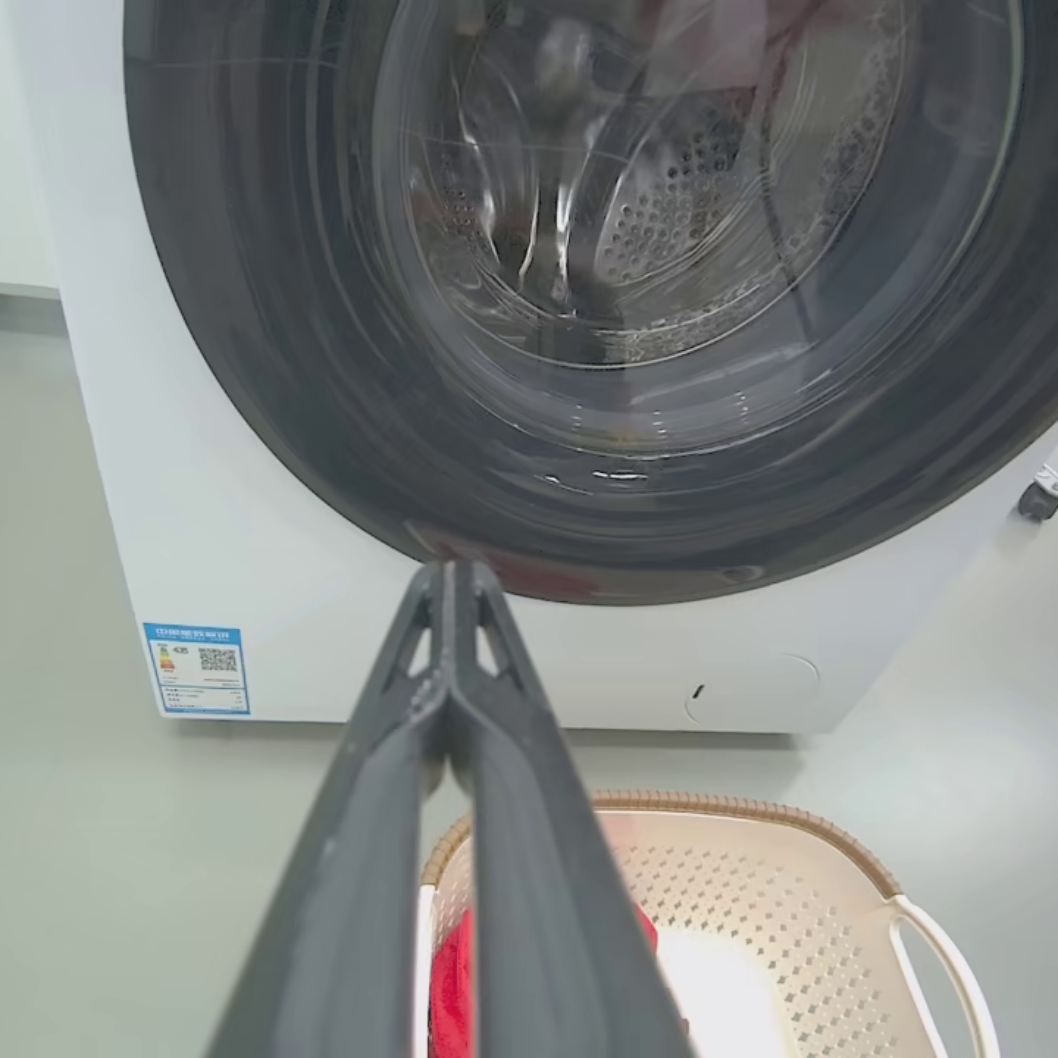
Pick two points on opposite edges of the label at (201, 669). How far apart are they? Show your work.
Physical size: about 7.1 cm
Opposite edges: (152, 668), (245, 670)
Apparent size = sqrt((245 - 152)^2 + (670 - 668)^2) = 93 px
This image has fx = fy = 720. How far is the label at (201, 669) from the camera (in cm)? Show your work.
Distance from the camera = focal length * physical size / apparent size = 720 * 7.1 / 93 = 55.0 cm
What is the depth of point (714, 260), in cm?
41.6
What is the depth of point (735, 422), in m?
0.441
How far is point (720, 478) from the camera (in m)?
0.441
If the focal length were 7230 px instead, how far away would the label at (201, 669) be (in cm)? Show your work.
Distance from the camera = focal length * physical size / apparent size = 7230 * 7.1 / 93 = 552.0 cm
